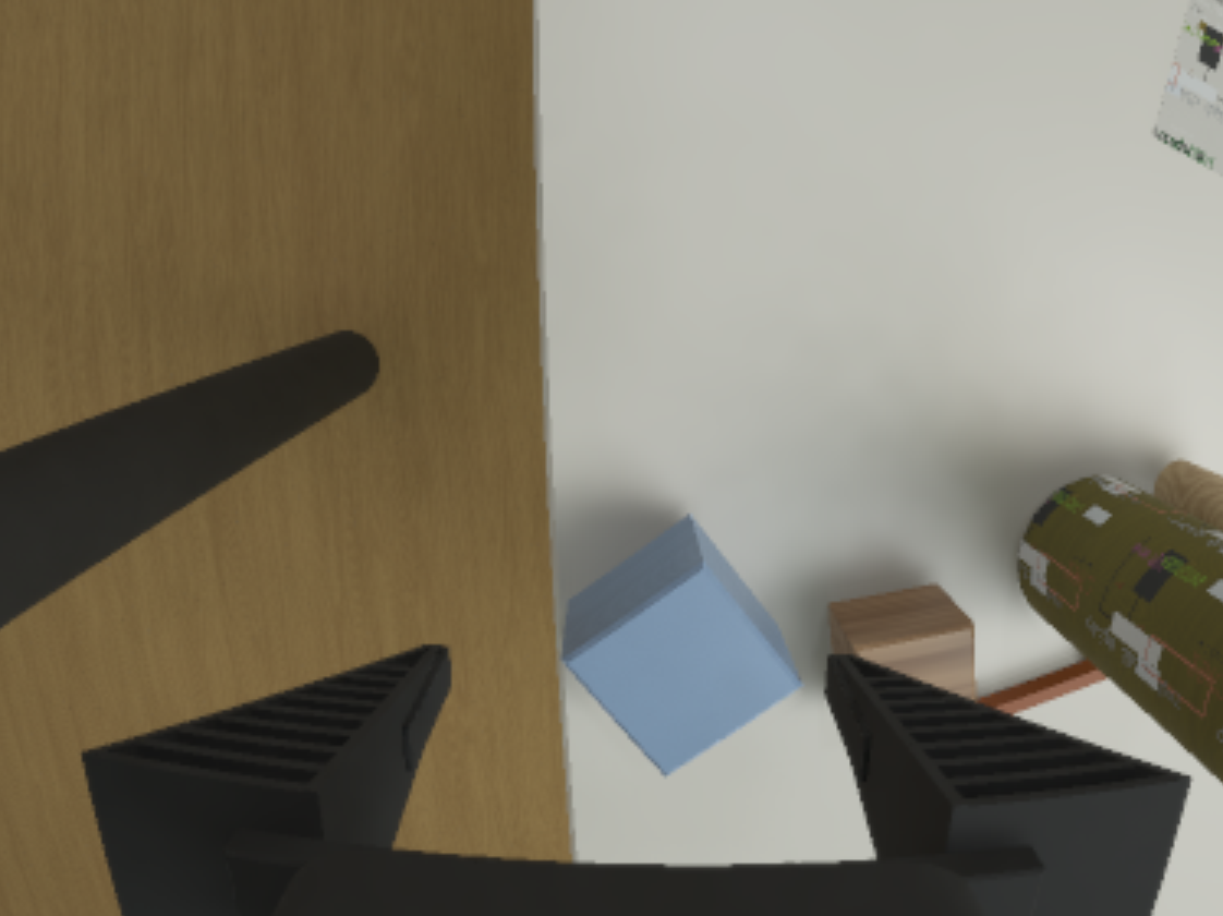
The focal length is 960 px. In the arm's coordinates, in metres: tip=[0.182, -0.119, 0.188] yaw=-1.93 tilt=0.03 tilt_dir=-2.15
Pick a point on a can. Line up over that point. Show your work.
Can: pixel (1214, 639)
Spot straight below the gripper: (629, 505)
Offset right in the picture ≈ 0.130 m
Offset up in the picture ≈ -0.002 m
Picture right, in the arm's axes = (cos(yaw), sin(yaw)) = (cos(-1.93), sin(-1.93)) = (-0.352, -0.936)
Picture up, in the arm's axes = (-sin(yaw), cos(yaw)) = (0.936, -0.352)
Move = offset right × picture right + offset up × picture up = 0.130 × (-0.352, -0.936) + (-0.002) × (0.936, -0.352) = (-0.048, -0.121) m
Goal = tip + move = (0.182, -0.119) + (-0.048, -0.121) = (0.134, -0.240) m
Length of the move = √((-0.048)² + (-0.121)²) = 0.130 m
Already lined up (within 0.02 m)? 0.130 ≥ 0.02, so no
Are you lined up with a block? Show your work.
Block: pixel (678, 649)
Spot straight below the gripper: (629, 505)
Offset right in the picture ≈ 0.013 m
Offset up in the picture ≈ -0.027 m
Picture right, in the arm's axes = (cos(yaw), sin(yaw)) = (cos(-1.93), sin(-1.93)) = (-0.352, -0.936)
Picture up, in the arm's axes = (-sin(yaw), cos(yaw)) = (0.936, -0.352)
Move = offset right × picture right + offset up × picture up = 0.013 × (-0.352, -0.936) + (-0.027) × (0.936, -0.352) = (-0.030, -0.003) m
Goal = tip + move = (0.182, -0.119) + (-0.030, -0.003) = (0.152, -0.122) m
Length of the move = √((-0.030)² + (-0.003)²) = 0.030 m
Lined up (within 0.02 m)? 0.030 ≥ 0.02, so no
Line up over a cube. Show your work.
Cube: pixel (910, 636)
Spot straight below the gripper: (629, 505)
Offset right in the picture ≈ 0.081 m
Offset up in the picture ≈ -0.030 m
Picture right, in the arm's axes = (cos(yaw), sin(yaw)) = (cos(-1.93), sin(-1.93)) = (-0.352, -0.936)
Picture up, in the arm's axes = (-sin(yaw), cos(yaw)) = (0.936, -0.352)
Move = offset right × picture right + offset up × picture up = 0.081 × (-0.352, -0.936) + (-0.030) × (0.936, -0.352) = (-0.057, -0.065) m
Goal = tip + move = (0.182, -0.119) + (-0.057, -0.065) = (0.125, -0.184) m
Length of the move = √((-0.057)² + (-0.065)²) = 0.086 m
Already lined up (within 0.02 m)? 0.086 ≥ 0.02, so no
